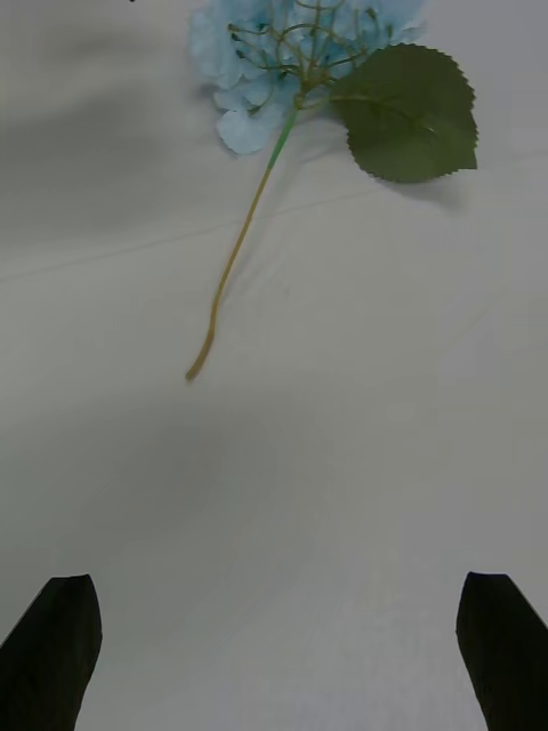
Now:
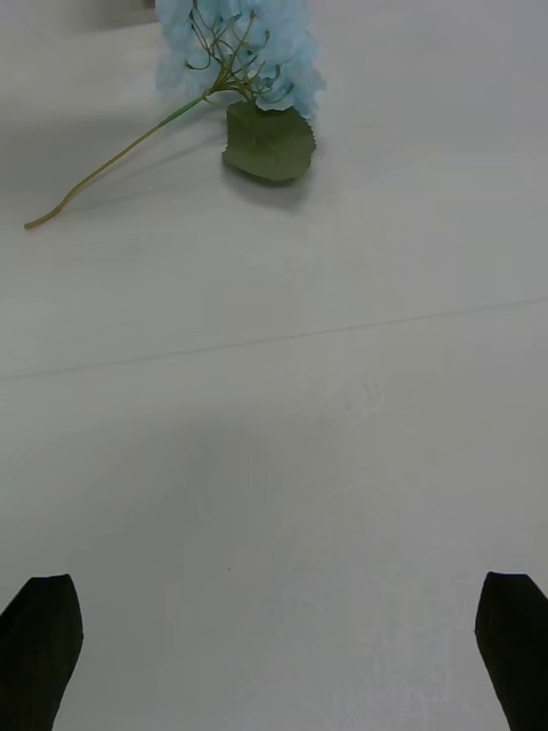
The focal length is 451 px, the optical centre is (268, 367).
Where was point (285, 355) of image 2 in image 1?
[216, 247]
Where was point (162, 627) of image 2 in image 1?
[111, 527]
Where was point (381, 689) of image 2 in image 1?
[331, 556]
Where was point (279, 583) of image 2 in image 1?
[224, 471]
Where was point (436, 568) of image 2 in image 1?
[380, 439]
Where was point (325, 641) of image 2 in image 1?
[275, 520]
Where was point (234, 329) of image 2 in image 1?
[160, 225]
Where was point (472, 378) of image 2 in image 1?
[409, 251]
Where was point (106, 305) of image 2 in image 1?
[21, 214]
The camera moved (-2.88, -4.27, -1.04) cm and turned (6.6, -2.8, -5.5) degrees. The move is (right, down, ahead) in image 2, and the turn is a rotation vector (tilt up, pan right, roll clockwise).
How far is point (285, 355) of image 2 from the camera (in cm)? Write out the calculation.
In image 1: (216, 247)
Lens distortion: small
With the camera's turn undone = (216, 247) rotated by (-6.6, 2.8, 5.5) degrees = (248, 298)
Disparity in y = 298 - 355 = -57 px
Pixels from centre = 298 - 367 = -69 px
Depth = (focal length * move down - pixels from centre * move ahead) / disparity = (451 * (-4.27) - (-69) * (-1.04)) / (-57) = (-1925.77 - 71.76) / (-57) = -1997.53 / (-57) = 35.0 cm
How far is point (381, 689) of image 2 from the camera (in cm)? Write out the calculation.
In image 1: (331, 556)
Lens distortion: too large to triangulate
Depth by eye ≈ 26.3 cm
